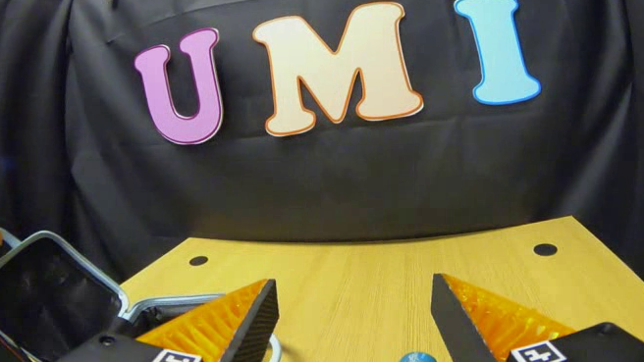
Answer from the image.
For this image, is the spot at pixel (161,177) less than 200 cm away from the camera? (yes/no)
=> Yes
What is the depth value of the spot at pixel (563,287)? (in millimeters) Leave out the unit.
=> 427
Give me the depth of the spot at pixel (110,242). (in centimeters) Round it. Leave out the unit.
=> 95
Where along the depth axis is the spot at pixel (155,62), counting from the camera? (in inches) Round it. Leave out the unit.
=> 28
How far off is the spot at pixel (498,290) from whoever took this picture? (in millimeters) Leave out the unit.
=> 492
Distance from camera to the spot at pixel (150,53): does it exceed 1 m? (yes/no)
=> No
